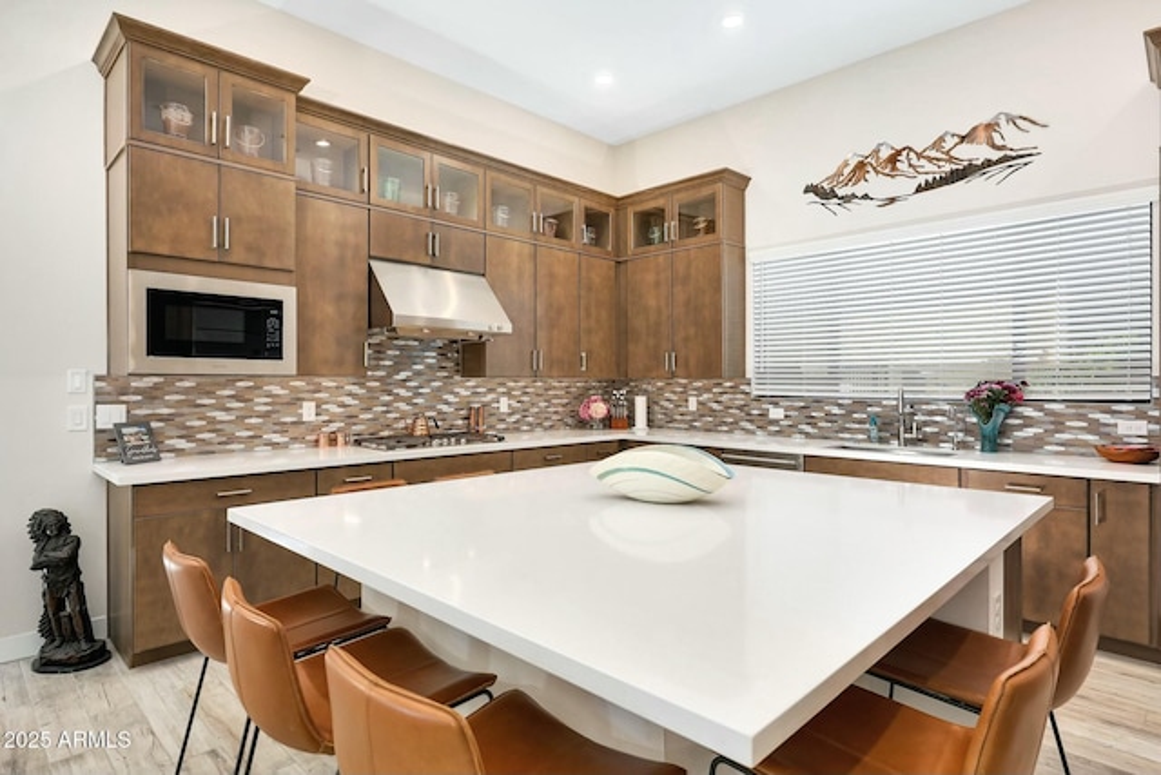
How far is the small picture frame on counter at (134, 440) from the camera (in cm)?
319.3
